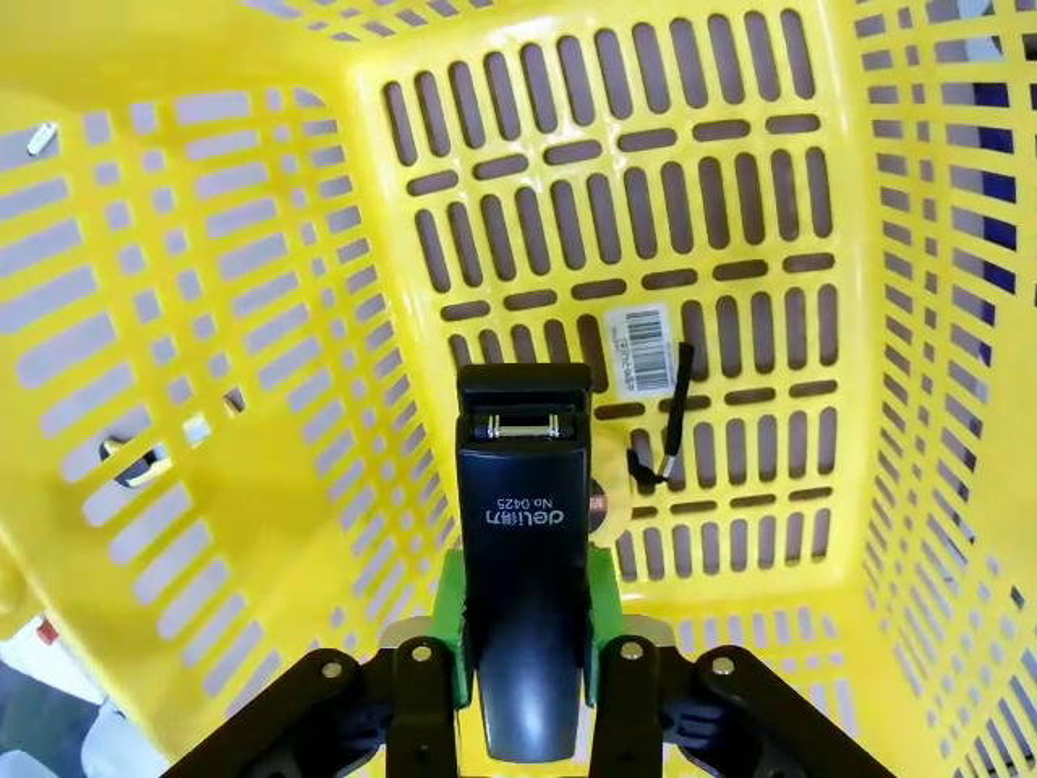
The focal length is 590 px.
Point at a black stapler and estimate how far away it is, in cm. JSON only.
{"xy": [522, 551], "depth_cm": 11.7}
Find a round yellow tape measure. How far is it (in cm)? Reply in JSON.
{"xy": [613, 506], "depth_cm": 27.3}
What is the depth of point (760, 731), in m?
0.082
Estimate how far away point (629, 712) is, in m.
0.087
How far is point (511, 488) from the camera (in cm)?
11.3
